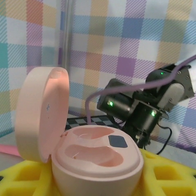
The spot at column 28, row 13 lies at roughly 0.62 m from the camera.
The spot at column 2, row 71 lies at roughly 0.58 m from the camera.
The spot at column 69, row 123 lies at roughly 0.69 m from the camera.
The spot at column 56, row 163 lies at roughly 0.06 m from the camera.
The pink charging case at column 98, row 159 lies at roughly 0.06 m from the camera.
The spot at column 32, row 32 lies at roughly 0.66 m from the camera.
